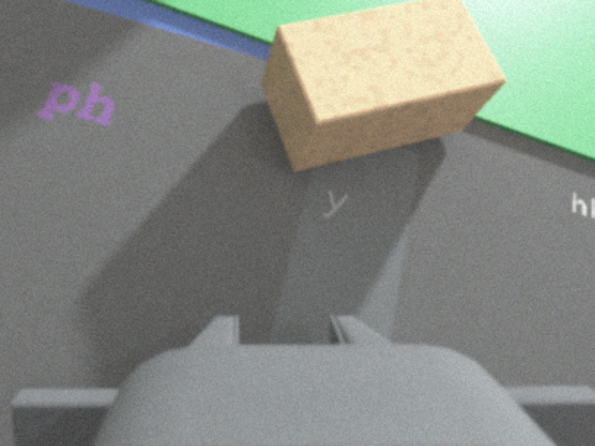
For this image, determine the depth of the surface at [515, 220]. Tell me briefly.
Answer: About 215mm from the camera.
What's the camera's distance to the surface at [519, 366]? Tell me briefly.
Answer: Close to 197mm.
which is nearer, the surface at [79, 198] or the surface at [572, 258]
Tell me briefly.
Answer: The surface at [79, 198] is the nearer one.
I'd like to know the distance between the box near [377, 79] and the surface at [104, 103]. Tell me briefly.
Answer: Roughly 90mm in a straight line.
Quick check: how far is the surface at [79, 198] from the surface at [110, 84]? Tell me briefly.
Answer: Estimated: 43mm.
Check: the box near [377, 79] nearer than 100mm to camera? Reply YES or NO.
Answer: NO
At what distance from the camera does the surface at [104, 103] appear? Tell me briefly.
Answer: Looks like 198mm.
